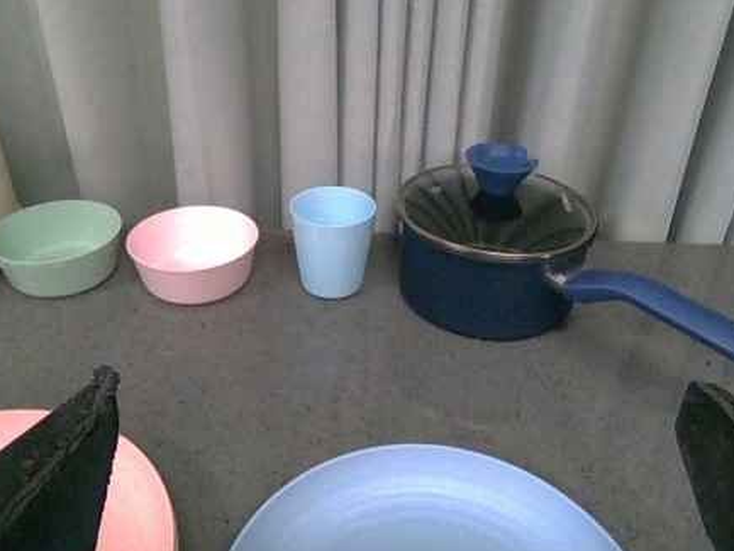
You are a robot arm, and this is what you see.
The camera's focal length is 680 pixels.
- the pink plate @ (x=141, y=512) depth from viewpoint (cm): 37.4
- the point at (x=565, y=372) depth from viewpoint (cm): 53.8
- the point at (x=280, y=16) depth from viewpoint (cm): 59.5
- the point at (x=460, y=441) depth from viewpoint (cm): 47.2
- the point at (x=105, y=83) depth from viewpoint (cm): 64.6
- the point at (x=353, y=311) depth from viewpoint (cm): 59.4
